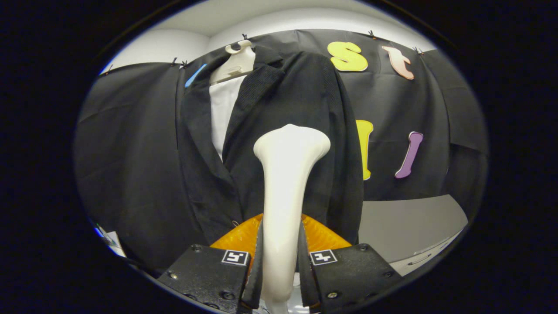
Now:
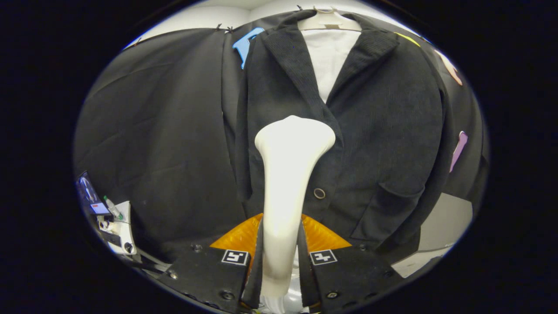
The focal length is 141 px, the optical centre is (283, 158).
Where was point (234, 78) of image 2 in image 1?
hidden
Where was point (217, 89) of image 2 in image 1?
[172, 132]
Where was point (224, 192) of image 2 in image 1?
[192, 226]
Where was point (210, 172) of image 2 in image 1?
[176, 208]
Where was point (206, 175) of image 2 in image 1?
[172, 210]
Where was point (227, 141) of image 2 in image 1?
[186, 180]
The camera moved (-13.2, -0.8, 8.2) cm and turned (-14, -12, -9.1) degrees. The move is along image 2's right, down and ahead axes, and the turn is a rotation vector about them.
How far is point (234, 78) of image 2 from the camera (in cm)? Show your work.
Same point in image 1: hidden, so can't triangulate
Estimated depth ~ 64.1 cm
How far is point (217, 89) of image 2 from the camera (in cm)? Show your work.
Same point in image 1: (172, 132)
Lens distortion: too large to triangulate
Estimated depth ~ 63.2 cm
